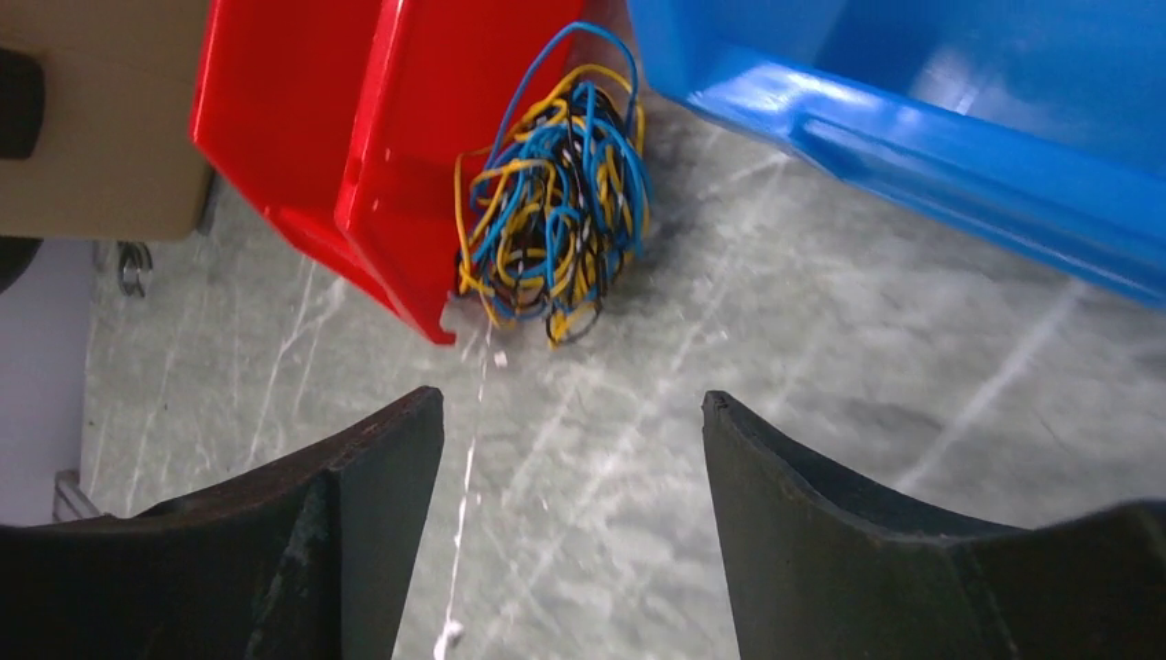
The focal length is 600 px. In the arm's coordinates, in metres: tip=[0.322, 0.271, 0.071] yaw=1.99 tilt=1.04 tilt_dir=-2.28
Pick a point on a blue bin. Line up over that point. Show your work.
Blue bin: pixel (974, 131)
Spot straight below the gripper: (686, 387)
Gap right in the image: about 0.086 m
Gap up in the image: about 0.053 m
Image right, in the arm's axes = (cos(yaw), sin(yaw)) = (cos(1.99), sin(1.99)) = (-0.407, 0.913)
Image up, in the arm's axes = (-sin(yaw), cos(yaw)) = (-0.913, -0.407)
Move = gap right * image right + gap up * image up = 0.086 * (-0.407, 0.913) + 0.053 * (-0.913, -0.407) = (-0.083, 0.057) m
Goal = tip + move = (0.322, 0.271) + (-0.083, 0.057) = (0.239, 0.328) m
Length of the move = sqrt((-0.083)^2 + 0.057^2) = 0.101 m
Lined up to begin with (within 0.02 m)? 0.101 >= 0.02, so no
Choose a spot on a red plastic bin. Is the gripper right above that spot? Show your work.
Red plastic bin: pixel (378, 72)
Spot straight below the gripper: (686, 387)
Gap right in the image: about -0.052 m
Gap up in the image: about 0.090 m
Image right, in the arm's axes = (cos(yaw), sin(yaw)) = (cos(1.99), sin(1.99)) = (-0.407, 0.913)
Image up, in the arm's axes = (-sin(yaw), cos(yaw)) = (-0.913, -0.407)
Move = gap right * image right + gap up * image up = -0.052 * (-0.407, 0.913) + 0.090 * (-0.913, -0.407) = (-0.061, -0.084) m
Goal = tip + move = (0.322, 0.271) + (-0.061, -0.084) = (0.261, 0.187) m
Length of the move = sqrt((-0.061)^2 + (-0.084)^2) = 0.104 m
Lined up (within 0.02 m)? 0.104 >= 0.02, so no
